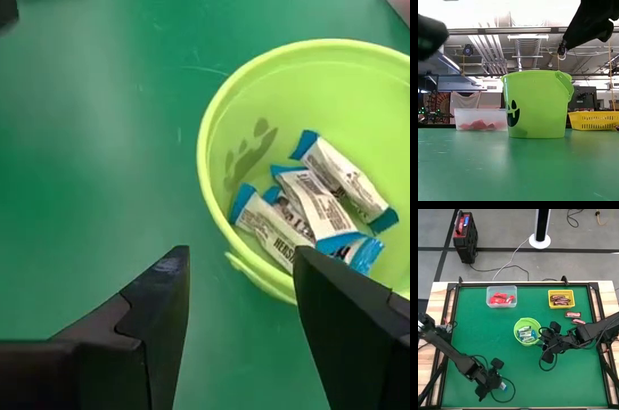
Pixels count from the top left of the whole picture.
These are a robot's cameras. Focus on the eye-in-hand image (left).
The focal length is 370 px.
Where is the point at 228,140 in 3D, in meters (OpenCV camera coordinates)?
(0.014, -0.039, 0.224)

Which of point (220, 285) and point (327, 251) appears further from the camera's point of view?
point (220, 285)

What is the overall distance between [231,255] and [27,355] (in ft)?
0.435

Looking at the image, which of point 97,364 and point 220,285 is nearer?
point 97,364

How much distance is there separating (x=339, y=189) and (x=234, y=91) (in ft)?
0.380

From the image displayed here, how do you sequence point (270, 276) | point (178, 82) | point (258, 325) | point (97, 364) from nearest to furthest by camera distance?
point (97, 364)
point (270, 276)
point (258, 325)
point (178, 82)

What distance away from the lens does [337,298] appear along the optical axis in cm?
7.9

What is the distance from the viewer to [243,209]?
0.879 feet

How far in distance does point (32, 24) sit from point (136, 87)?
0.483ft

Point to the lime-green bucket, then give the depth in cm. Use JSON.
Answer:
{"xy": [357, 157], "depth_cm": 26.5}

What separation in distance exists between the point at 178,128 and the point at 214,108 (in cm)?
14.0

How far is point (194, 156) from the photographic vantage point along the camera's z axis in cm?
31.3

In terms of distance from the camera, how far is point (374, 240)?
9.26 inches

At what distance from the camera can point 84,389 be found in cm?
3.6

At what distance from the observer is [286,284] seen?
0.504 feet

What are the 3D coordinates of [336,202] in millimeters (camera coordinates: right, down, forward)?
(90, -2, 250)

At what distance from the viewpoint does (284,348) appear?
0.814 ft

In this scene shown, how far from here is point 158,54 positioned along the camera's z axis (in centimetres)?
36.4
